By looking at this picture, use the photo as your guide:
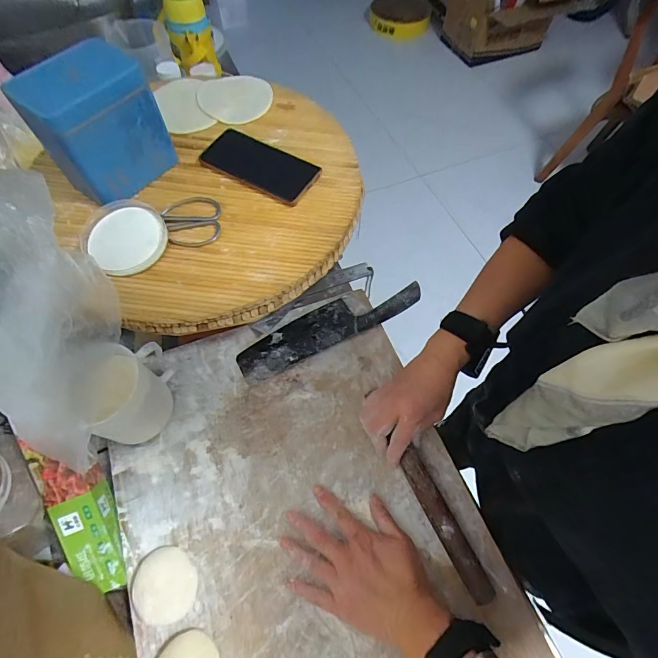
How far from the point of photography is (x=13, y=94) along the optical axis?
392mm

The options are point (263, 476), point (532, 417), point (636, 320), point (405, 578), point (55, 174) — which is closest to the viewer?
point (636, 320)

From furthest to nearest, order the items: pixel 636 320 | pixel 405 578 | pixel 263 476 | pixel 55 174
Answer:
1. pixel 55 174
2. pixel 263 476
3. pixel 405 578
4. pixel 636 320

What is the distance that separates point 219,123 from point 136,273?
0.277 meters

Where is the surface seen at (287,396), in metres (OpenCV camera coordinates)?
(-0.054, 0.089, 0.499)

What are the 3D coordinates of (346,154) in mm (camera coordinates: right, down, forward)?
(26, -258, 563)

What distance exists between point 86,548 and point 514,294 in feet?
1.791

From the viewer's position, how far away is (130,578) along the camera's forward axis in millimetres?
409

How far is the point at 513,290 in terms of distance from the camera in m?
0.439

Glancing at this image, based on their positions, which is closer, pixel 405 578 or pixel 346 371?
pixel 405 578

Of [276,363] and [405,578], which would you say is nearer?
[405,578]

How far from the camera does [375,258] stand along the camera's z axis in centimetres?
176.1

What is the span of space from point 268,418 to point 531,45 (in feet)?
8.952

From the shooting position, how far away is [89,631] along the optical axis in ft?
1.071

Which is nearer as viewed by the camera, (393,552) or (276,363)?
(393,552)

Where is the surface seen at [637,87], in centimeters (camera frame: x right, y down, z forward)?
(113.2, -88.7, 139.4)

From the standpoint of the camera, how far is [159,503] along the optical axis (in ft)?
1.465

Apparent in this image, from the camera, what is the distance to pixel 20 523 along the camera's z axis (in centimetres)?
36.3

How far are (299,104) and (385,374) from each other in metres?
0.446

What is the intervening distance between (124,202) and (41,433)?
0.920ft

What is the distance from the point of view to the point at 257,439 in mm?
474

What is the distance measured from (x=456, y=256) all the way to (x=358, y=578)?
1725 millimetres

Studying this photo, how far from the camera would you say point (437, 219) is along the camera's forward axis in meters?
1.822
